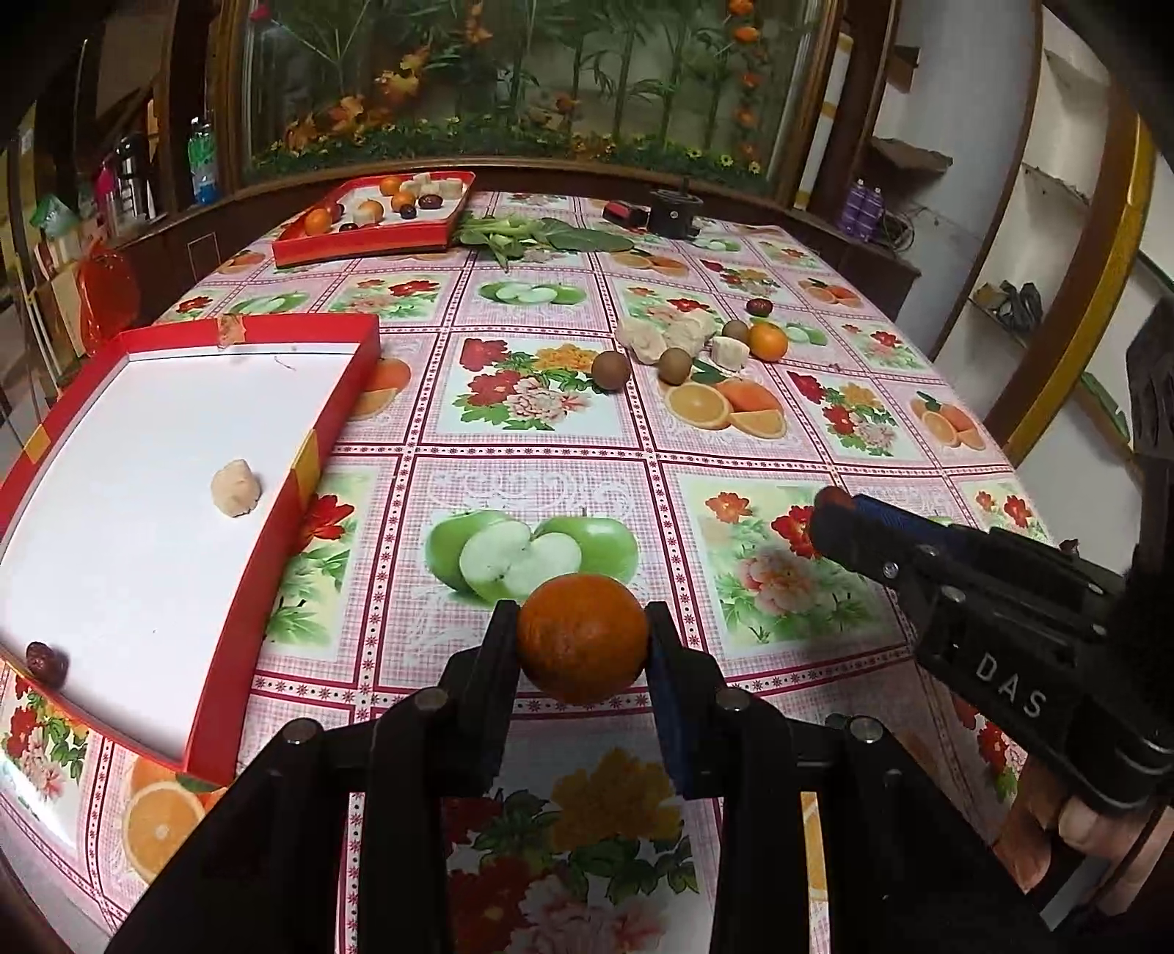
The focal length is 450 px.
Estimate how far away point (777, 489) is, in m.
0.231
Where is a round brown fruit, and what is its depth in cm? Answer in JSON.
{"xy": [609, 369], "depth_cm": 25.2}
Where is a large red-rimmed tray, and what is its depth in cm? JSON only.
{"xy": [434, 227], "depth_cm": 36.9}
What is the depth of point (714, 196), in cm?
112.8
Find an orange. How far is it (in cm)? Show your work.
Pixel: (580, 627)
Endpoints: (516, 639), (647, 639)
Apparent size = 647 - 516 = 131 px
Real size ≈ 3.1 cm
Depth = focal length × real size / apparent size = 450 × 3.1 / 131 = 10.6 cm
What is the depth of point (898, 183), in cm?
105.0
